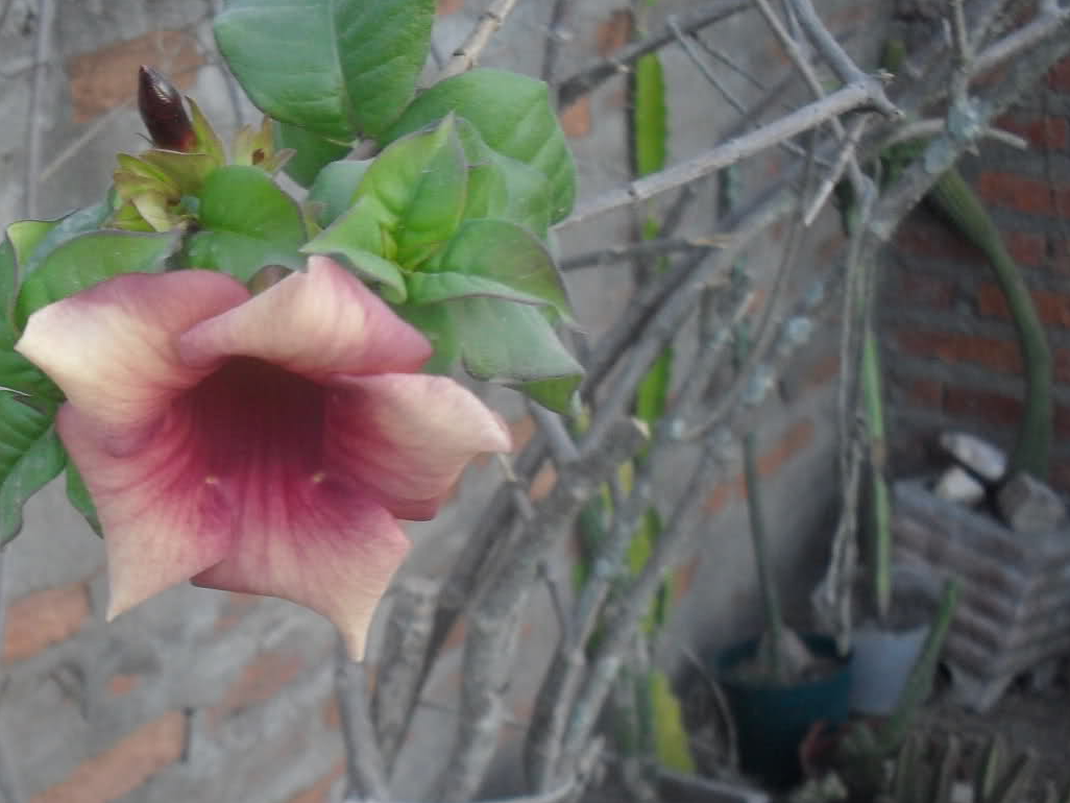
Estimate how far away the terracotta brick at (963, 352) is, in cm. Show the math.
Opposite edges: (889, 351), (1020, 352)
Physical size ≈ 18.0 cm
Size in pixels = √((1020 − 889)² + (352 − 351)²) = 131 px
Focal length ≈ 1830 px
Distance = focal length × physical size / size in pixels = 1830 × 18.0 / 131 = 251.5 cm
